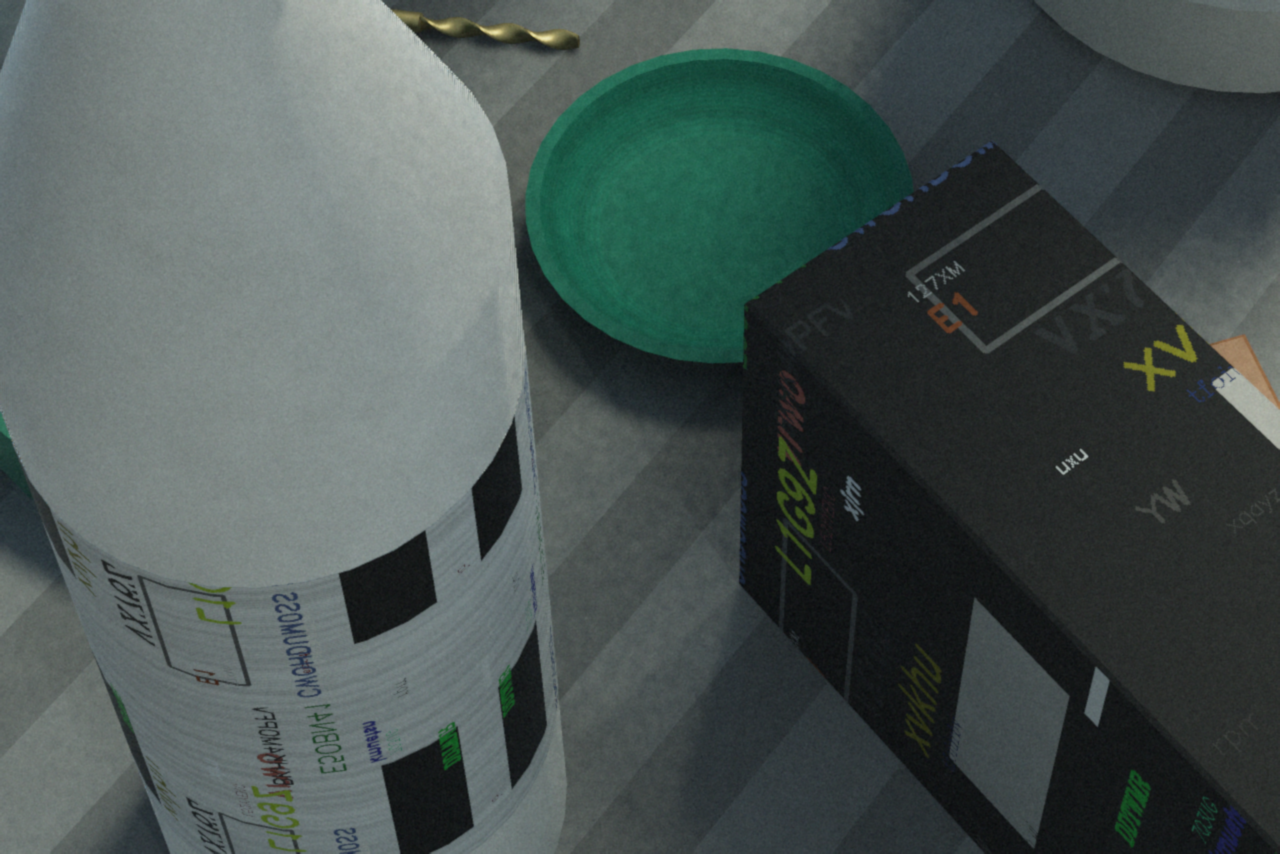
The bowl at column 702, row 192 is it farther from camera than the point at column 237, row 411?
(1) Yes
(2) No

1

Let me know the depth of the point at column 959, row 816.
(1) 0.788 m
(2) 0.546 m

2

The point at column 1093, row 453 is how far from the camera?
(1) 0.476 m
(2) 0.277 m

1

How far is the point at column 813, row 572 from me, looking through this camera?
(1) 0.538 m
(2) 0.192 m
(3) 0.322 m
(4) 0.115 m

1

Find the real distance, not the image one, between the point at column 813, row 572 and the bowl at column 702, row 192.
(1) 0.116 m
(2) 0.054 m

1

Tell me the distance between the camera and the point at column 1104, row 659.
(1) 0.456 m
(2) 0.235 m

1

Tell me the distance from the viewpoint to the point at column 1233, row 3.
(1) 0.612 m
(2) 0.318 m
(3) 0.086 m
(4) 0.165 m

1

